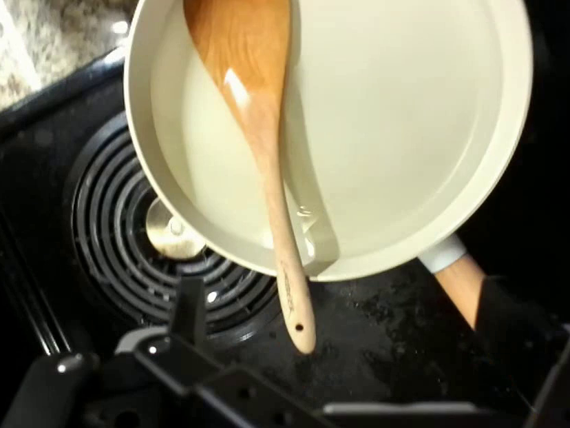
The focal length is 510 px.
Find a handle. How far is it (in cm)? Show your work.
Pixel: (447, 260)
Opposite edges: (446, 293), (479, 267)
Apparent size = √((479 - 446)² + (293 - 267)²) = 42 px
True size ≈ 3.0 cm
Depth = focal length · true size / apparent size = 510 · 3.0 / 42 = 36.4 cm
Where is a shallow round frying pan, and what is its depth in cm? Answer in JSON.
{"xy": [407, 92], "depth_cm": 38.9}
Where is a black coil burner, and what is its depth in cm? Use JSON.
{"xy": [135, 274], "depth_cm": 46.6}
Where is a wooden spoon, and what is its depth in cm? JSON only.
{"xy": [239, 28], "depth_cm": 39.4}
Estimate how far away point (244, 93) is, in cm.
40.0
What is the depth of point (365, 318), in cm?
44.9
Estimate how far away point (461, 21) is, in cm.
36.8
